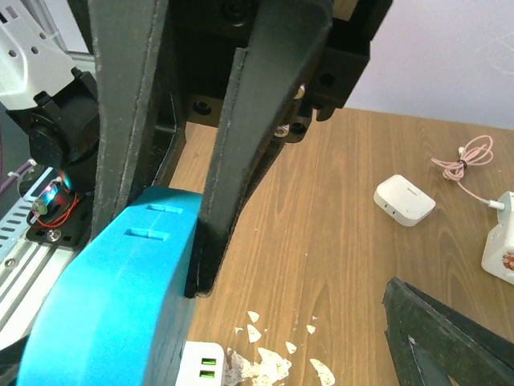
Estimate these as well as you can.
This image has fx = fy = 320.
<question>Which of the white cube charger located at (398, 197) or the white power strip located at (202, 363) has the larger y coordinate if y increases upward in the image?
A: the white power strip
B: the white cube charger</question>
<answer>B: the white cube charger</answer>
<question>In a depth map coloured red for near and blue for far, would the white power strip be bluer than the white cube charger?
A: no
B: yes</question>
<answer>A: no</answer>
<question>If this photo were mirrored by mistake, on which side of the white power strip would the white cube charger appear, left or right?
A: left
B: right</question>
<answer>A: left</answer>
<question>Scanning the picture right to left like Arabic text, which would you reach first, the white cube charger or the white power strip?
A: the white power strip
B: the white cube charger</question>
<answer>B: the white cube charger</answer>
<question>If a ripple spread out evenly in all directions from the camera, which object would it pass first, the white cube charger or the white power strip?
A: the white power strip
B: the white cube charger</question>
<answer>A: the white power strip</answer>
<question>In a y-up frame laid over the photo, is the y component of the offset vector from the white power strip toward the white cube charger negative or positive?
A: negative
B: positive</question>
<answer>B: positive</answer>
